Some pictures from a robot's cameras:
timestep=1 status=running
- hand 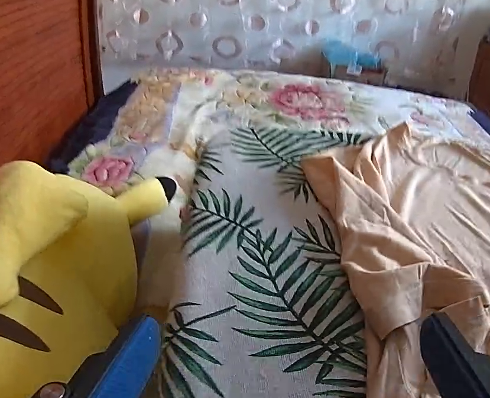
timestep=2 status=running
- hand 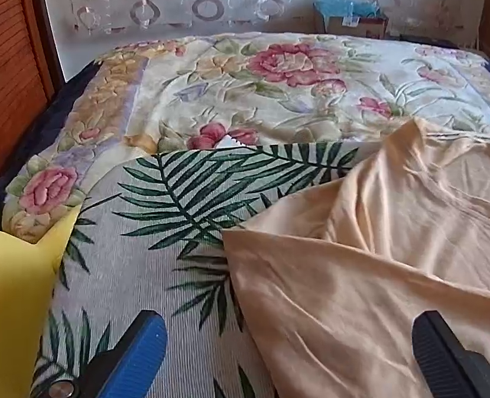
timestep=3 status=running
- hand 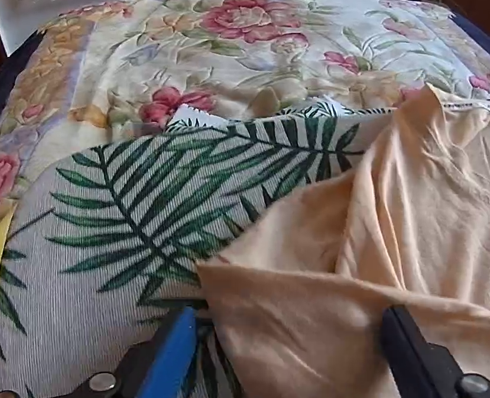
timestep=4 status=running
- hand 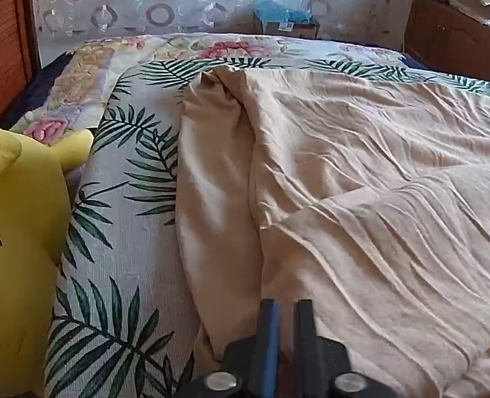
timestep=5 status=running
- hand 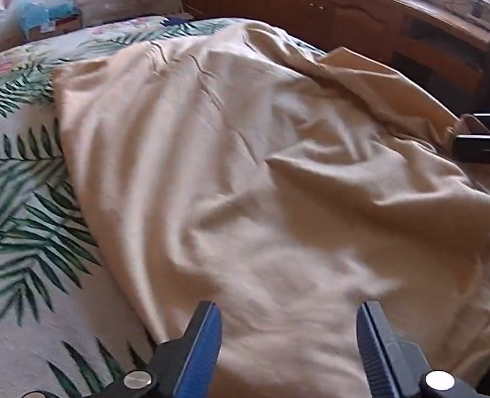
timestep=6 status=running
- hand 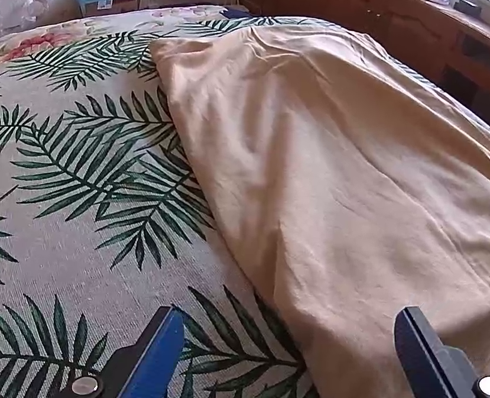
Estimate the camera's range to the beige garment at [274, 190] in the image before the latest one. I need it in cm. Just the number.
20.5
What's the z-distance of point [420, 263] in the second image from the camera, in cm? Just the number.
16.3
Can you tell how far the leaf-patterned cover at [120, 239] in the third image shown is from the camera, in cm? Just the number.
14.4
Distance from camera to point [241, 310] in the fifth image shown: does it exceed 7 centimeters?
Yes.
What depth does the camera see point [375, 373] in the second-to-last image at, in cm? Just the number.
8.4
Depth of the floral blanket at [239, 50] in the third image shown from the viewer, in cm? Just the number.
75.8
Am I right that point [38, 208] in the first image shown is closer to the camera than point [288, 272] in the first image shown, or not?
No.
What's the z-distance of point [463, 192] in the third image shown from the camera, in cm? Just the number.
15.1
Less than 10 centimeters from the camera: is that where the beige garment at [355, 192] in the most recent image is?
No.
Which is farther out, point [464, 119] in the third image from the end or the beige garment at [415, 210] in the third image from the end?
point [464, 119] in the third image from the end
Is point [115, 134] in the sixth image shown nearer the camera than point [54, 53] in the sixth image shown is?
Yes.
